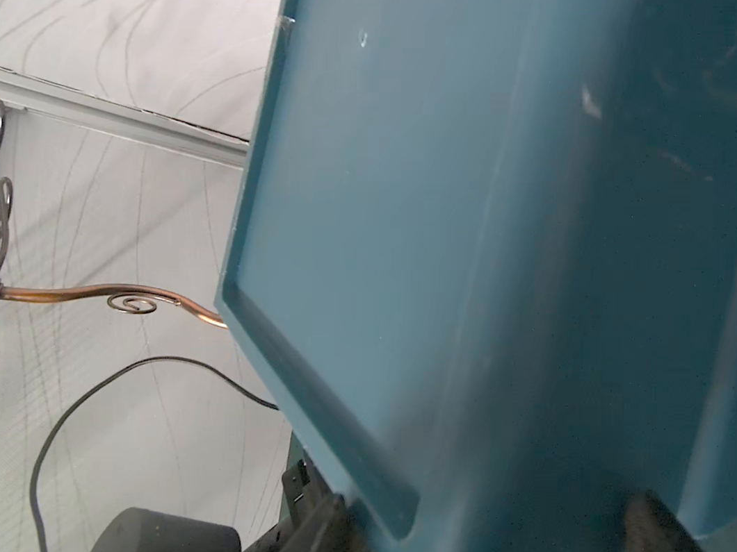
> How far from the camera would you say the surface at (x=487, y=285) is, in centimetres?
7.3
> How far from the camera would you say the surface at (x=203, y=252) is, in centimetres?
74.1
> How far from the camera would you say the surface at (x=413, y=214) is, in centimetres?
9.9
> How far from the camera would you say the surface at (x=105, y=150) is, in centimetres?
69.1
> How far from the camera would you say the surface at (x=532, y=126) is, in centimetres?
6.8
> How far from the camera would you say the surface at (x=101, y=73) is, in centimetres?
55.1
